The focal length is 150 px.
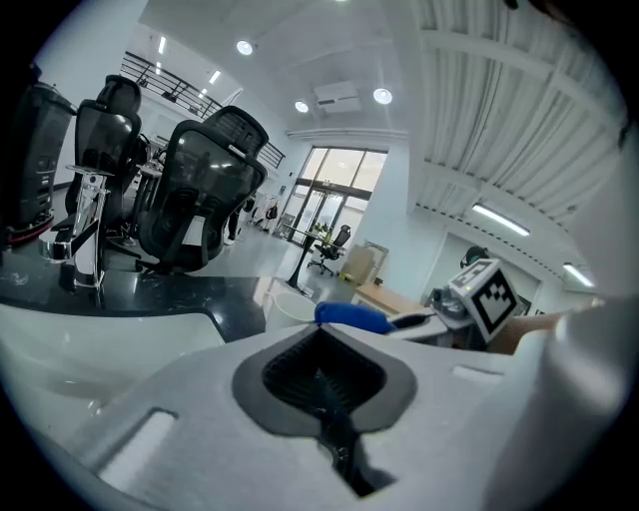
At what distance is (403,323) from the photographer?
194mm

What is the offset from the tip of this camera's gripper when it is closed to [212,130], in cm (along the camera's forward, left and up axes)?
(31.0, 43.3, 54.3)

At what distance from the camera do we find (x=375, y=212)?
404.4cm

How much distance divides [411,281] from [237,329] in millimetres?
4194

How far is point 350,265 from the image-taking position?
13.114 feet

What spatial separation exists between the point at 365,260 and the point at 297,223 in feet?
9.63

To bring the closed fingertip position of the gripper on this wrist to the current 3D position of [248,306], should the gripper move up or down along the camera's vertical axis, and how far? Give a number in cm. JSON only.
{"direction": "down", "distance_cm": 6.4}

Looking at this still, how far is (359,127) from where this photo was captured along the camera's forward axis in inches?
152.20

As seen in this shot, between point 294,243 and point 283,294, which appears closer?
point 283,294

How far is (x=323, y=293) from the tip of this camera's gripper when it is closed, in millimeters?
2252

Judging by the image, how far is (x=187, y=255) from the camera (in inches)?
24.43

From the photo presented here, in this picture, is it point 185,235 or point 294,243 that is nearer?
point 185,235

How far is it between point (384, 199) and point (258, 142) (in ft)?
13.47

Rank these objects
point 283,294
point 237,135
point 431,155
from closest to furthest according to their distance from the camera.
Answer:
1. point 283,294
2. point 237,135
3. point 431,155

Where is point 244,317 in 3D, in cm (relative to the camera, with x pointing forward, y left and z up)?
(26.7, 14.9, -12.8)

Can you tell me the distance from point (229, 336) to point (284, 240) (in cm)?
519.4

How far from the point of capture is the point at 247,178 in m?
0.68

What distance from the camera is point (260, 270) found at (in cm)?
205.3

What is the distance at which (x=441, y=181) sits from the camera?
2.08 metres

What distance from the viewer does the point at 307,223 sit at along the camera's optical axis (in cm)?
531.6

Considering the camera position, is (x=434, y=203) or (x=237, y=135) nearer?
(x=237, y=135)

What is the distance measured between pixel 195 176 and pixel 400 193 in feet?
14.89

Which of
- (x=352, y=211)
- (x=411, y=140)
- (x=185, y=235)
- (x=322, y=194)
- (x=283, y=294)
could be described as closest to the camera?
(x=283, y=294)

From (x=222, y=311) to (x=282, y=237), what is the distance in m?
5.41

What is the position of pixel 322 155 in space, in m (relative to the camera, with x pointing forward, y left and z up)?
(5.304, -0.143, 3.872)

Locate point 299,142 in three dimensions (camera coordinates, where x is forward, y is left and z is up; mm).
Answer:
(5512, 861, 4733)

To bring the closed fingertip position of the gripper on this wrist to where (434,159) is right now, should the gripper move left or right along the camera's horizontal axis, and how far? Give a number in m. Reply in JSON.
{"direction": "right", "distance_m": 1.806}
